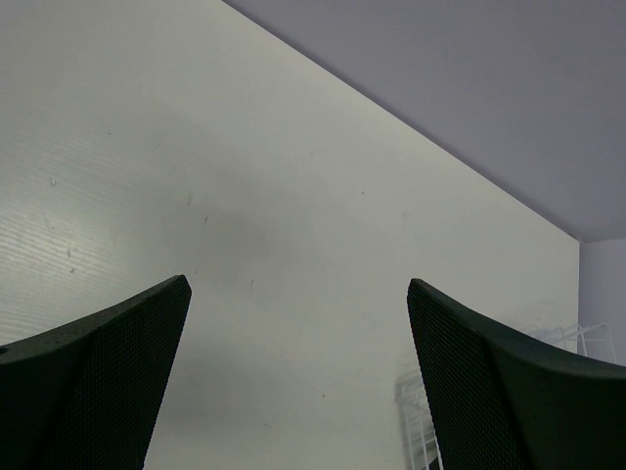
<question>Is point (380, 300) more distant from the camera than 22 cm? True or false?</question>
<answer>True.</answer>
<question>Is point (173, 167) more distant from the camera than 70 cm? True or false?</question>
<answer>False.</answer>
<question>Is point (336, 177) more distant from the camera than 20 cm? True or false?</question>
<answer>True.</answer>
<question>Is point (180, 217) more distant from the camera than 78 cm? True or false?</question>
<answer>False.</answer>
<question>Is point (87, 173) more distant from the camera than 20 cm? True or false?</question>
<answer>True.</answer>
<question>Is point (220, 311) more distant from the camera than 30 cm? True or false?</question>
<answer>True.</answer>
